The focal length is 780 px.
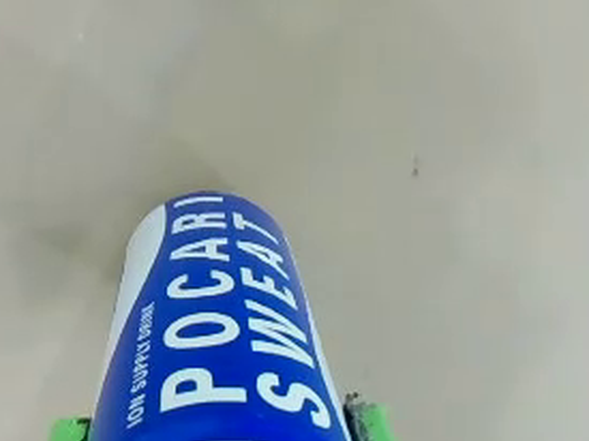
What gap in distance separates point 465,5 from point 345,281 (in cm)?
10.3

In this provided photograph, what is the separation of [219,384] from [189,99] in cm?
13.6

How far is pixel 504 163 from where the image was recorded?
264 mm

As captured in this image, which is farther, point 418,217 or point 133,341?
point 418,217

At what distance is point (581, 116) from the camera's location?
0.264 metres

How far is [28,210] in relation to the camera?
242 millimetres

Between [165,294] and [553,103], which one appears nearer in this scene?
[165,294]

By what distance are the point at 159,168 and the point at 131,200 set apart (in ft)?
0.046

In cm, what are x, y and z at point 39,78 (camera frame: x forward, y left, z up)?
(22.9, 7.9, 4.5)

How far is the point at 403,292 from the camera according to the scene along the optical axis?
27.3 cm

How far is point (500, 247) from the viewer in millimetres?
274

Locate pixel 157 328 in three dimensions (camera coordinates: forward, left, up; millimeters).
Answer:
(144, 26, -20)

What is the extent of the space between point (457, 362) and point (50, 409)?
153 mm

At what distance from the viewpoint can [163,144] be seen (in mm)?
243

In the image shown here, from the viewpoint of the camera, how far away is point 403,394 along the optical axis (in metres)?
0.287

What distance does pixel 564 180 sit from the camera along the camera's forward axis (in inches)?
10.65

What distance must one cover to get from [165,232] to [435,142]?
0.106 m

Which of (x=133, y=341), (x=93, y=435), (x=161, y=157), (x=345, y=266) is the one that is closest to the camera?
(x=93, y=435)

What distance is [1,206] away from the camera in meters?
0.239

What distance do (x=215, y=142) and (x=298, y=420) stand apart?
0.467 feet

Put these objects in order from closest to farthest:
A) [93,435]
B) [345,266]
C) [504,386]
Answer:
[93,435]
[345,266]
[504,386]

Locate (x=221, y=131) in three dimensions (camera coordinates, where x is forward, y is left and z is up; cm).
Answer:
(24.5, 2.3, 2.8)

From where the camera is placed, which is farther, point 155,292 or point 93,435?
point 155,292
